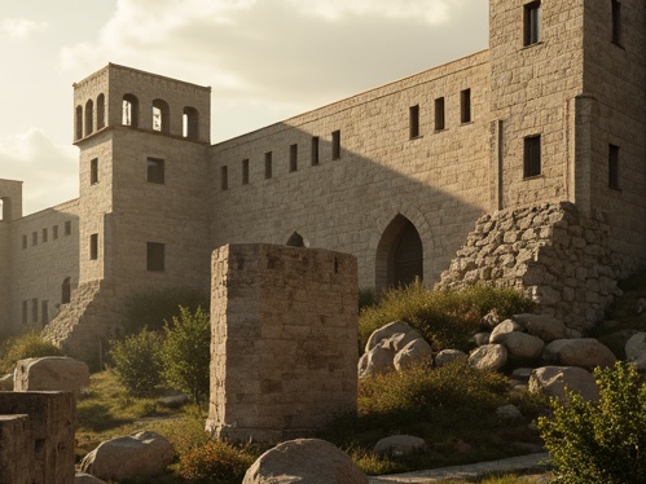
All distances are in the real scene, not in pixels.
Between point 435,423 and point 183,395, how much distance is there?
10096mm

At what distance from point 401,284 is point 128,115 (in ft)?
42.9

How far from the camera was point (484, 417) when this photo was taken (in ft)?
45.3

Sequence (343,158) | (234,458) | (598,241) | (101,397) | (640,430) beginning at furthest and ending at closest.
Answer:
(343,158) > (101,397) > (598,241) > (234,458) > (640,430)

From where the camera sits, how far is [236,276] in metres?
14.0

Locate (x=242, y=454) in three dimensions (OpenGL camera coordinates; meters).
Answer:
(-0.99, -2.82, -12.85)

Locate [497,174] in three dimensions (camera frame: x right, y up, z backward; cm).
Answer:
(421, 164, -2193)

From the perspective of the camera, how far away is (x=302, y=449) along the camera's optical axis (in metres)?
9.72

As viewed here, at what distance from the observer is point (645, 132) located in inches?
840

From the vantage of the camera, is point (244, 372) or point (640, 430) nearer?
point (640, 430)

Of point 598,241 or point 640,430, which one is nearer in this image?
point 640,430

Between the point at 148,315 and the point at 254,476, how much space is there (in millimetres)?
24433

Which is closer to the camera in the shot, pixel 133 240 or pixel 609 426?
pixel 609 426

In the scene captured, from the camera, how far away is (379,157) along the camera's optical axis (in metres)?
28.2

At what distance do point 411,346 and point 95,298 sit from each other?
1976cm

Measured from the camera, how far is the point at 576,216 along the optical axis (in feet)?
63.8

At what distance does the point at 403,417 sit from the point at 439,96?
1385 centimetres

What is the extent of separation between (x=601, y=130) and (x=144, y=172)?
1949 centimetres

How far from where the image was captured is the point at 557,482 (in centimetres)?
816

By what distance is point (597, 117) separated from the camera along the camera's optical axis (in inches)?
782

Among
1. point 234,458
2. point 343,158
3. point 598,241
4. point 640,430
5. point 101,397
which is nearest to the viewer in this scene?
point 640,430

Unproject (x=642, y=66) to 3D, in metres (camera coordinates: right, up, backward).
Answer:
(7.70, 4.27, -21.33)

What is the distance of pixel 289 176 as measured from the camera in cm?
3235
